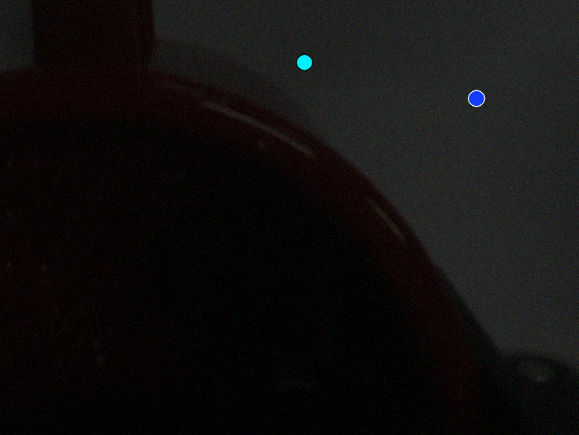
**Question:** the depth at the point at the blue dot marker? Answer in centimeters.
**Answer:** The distance from the camera to the point at the blue dot marker comes out to 27.0 cm.

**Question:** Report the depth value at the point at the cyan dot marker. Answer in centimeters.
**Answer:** The range from the camera to the point at the cyan dot marker is 27.0 cm.

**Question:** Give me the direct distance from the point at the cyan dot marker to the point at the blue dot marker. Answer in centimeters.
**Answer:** From the point at the cyan dot marker to the point at the blue dot marker it is 3.6 cm.

